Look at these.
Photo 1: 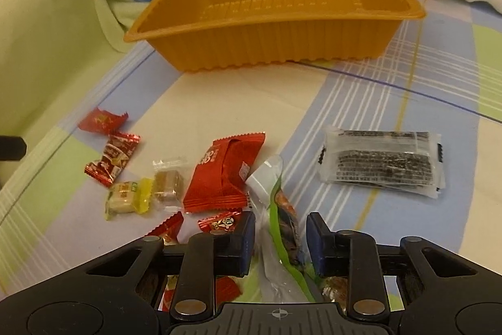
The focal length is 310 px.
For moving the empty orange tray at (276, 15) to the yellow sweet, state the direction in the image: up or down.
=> down
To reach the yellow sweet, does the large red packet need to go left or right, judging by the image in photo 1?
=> left
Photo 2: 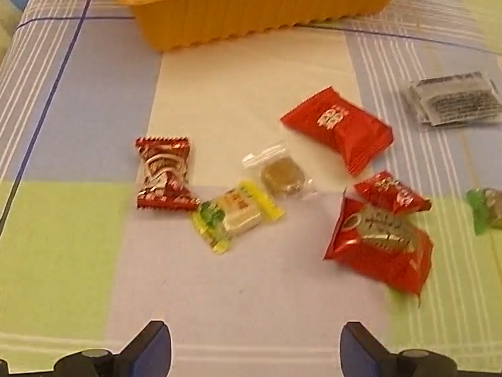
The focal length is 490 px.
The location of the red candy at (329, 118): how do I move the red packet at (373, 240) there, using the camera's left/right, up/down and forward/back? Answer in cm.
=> 1.3 cm left, 7.3 cm up, 5.9 cm forward
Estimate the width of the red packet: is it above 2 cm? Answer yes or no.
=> yes
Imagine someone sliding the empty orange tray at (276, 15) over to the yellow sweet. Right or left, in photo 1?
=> left
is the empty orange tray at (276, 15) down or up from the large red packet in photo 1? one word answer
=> up
